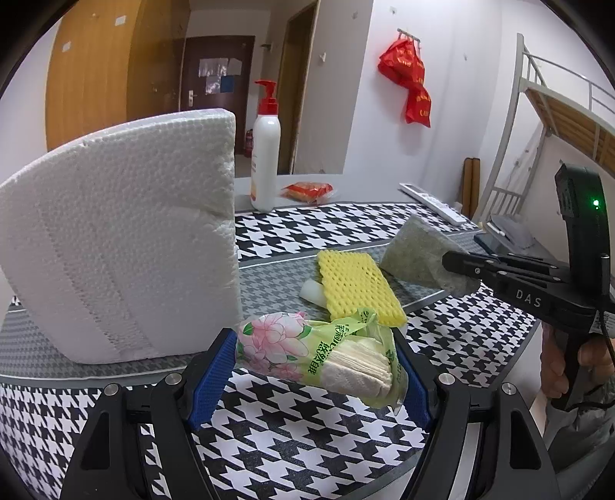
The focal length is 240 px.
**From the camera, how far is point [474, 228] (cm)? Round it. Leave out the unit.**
45

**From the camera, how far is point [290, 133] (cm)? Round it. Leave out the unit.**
244

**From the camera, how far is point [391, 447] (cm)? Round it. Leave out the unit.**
12

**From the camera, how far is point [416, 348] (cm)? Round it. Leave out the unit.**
19

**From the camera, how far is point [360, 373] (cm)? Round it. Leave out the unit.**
9

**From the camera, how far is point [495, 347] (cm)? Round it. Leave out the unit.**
19

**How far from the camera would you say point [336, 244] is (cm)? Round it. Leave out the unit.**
31

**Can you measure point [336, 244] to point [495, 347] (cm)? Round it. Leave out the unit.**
24

